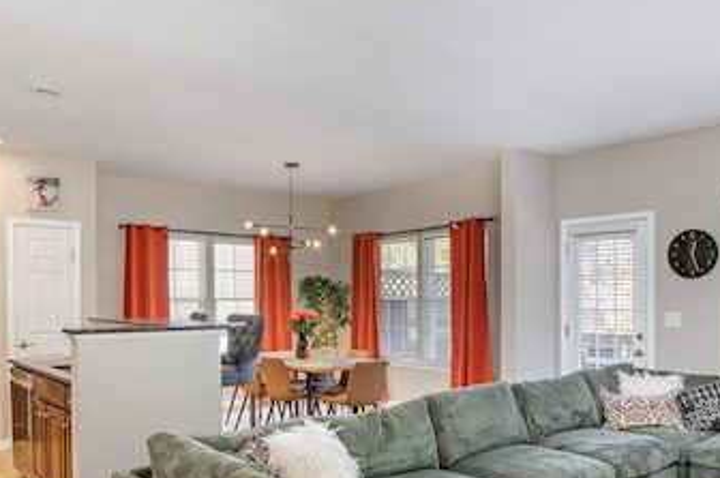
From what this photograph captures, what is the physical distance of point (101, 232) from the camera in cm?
733

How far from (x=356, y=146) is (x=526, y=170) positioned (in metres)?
1.61

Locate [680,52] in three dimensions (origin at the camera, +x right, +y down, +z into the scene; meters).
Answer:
(1.83, -1.05, 3.82)

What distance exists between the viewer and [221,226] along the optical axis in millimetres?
8249

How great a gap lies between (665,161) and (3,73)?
5.05 meters

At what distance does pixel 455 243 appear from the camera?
733cm

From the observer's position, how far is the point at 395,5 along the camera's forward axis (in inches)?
129

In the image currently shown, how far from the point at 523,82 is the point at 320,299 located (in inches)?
188

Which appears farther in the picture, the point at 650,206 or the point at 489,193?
the point at 489,193

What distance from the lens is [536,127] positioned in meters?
5.48

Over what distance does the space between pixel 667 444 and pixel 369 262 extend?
489 cm

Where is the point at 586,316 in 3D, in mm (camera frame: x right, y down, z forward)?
(2185, 753, 6227)

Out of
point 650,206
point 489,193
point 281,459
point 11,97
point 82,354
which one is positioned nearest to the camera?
point 281,459

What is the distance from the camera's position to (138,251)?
7.37 metres

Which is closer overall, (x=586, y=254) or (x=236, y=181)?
(x=586, y=254)

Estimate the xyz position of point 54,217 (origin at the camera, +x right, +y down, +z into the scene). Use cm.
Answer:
(-290, -18, 649)

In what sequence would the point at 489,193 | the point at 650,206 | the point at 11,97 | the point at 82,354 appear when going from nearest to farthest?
the point at 82,354 < the point at 11,97 < the point at 650,206 < the point at 489,193

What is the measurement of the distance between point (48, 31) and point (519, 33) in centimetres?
245

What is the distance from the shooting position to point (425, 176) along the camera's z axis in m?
7.72

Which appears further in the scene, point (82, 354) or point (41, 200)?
point (41, 200)

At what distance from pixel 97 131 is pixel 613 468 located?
469cm

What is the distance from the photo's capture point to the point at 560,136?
5761 mm

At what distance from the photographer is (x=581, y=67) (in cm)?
408
